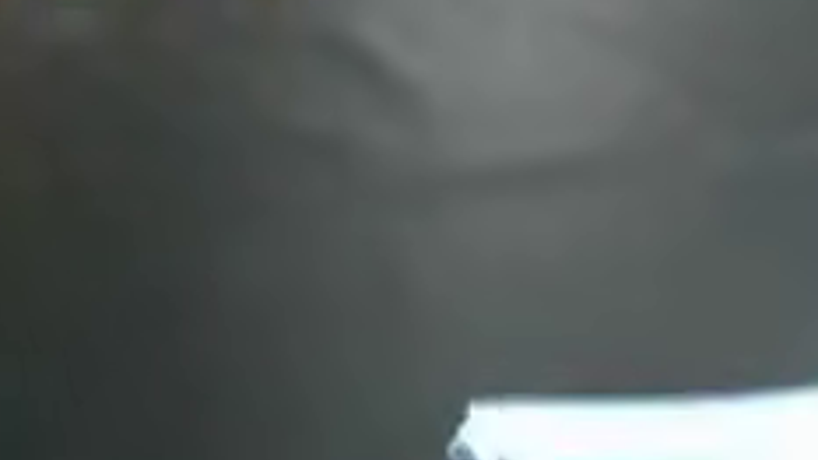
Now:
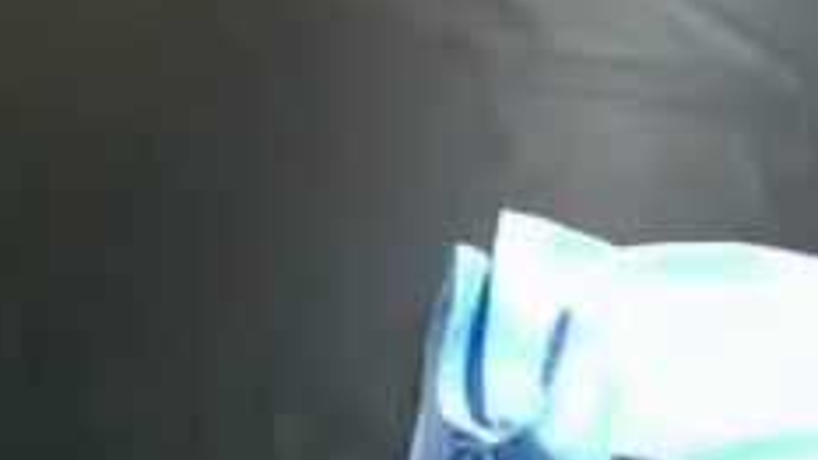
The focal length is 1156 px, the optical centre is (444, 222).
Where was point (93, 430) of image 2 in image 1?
out of view
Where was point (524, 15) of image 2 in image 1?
[397, 81]
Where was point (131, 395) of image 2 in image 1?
out of view
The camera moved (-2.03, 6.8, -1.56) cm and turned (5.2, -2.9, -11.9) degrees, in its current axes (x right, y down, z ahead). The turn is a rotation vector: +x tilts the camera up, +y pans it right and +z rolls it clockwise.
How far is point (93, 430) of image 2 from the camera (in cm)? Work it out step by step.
Match in image 1: out of view, so can't triangulate
Depth ~ 24.7 cm
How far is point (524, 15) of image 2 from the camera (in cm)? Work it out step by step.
Match in image 1: (397, 81)
Lens distortion: small
Without the rotation = (397, 81) rotated by (-5.2, 2.9, 11.9) degrees = (474, 185)
Shift in y = 185 - 15 = 170 px
Pixels from centre = 185 - 222 = -37 px
Depth = (focal length * move down - pixels from centre * move ahead) / shift = (1156 * 6.8 - (-37) * (-1.56)) / 170 = (7860.8 - 57.72) / 170 = 7803.08 / 170 = 45.9 cm
